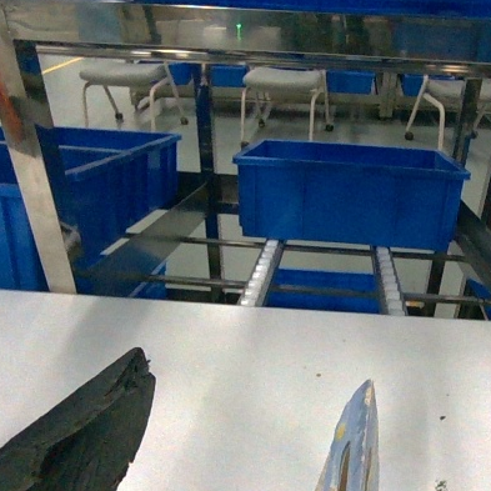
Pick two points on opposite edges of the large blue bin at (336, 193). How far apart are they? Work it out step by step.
Actual size ≈ 43.8 cm
Opposite edges: (239, 186), (459, 202)
Apparent size = √((459 - 239)² + (202 - 186)²) = 221 px
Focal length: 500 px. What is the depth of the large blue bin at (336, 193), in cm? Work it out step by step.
Depth = focal length × actual size / apparent size = 500 × 43.8 / 221 = 99.1 cm
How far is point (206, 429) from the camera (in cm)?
46.7
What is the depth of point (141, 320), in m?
0.598
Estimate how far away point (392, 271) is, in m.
0.911
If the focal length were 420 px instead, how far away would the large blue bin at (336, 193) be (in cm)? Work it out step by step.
Depth = focal length × actual size / apparent size = 420 × 43.8 / 221 = 83.2 cm
